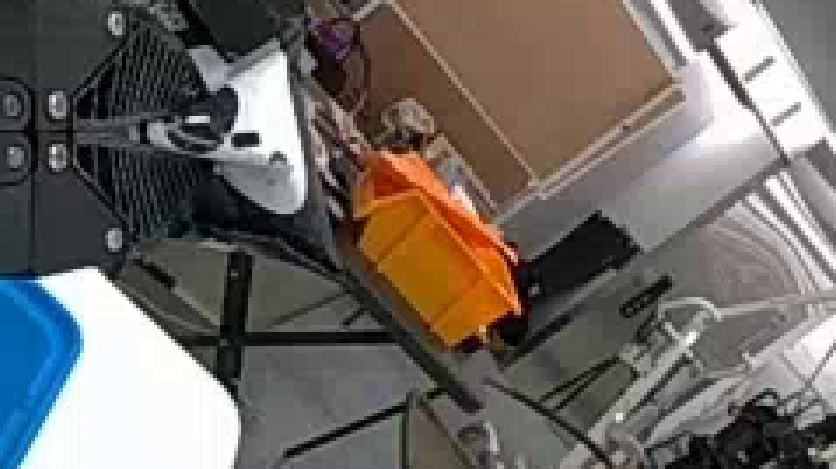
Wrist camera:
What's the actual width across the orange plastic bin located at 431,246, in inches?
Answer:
I'd estimate 7.5 inches.
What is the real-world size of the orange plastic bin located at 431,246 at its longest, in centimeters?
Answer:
around 35.4 centimeters
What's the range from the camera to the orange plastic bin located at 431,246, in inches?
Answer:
The camera is 53.4 inches from the orange plastic bin located at 431,246.
